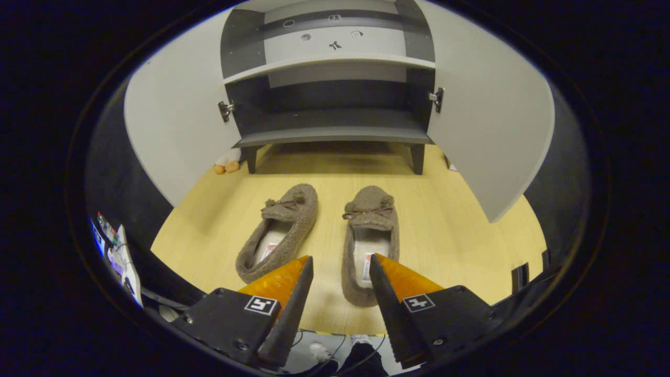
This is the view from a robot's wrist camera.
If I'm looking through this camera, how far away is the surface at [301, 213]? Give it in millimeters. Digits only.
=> 258
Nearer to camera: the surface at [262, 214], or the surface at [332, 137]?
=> surface at [262, 214]
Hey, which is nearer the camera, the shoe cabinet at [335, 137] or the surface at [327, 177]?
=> shoe cabinet at [335, 137]
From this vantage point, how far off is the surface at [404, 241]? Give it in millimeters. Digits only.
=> 267
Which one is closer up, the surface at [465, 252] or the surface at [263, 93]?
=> surface at [465, 252]
